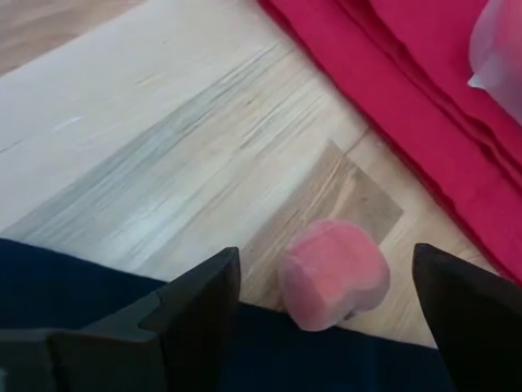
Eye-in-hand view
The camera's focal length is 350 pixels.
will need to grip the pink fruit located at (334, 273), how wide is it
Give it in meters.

0.035 meters

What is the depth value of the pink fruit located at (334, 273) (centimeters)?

10.3 centimeters

